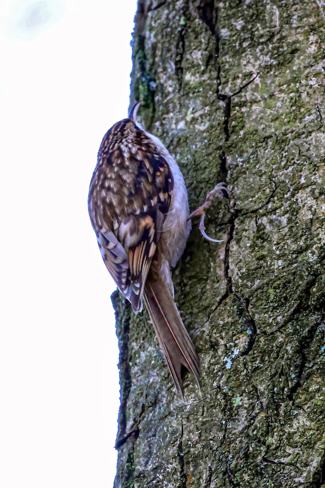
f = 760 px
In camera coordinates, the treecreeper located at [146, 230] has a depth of 0.305 meters.
